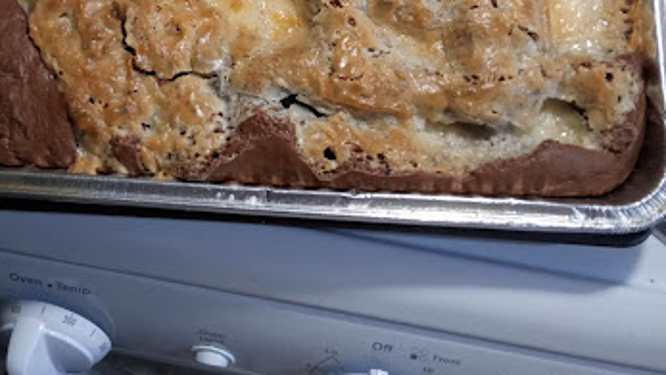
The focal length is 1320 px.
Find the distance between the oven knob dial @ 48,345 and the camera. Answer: 63.5 centimetres
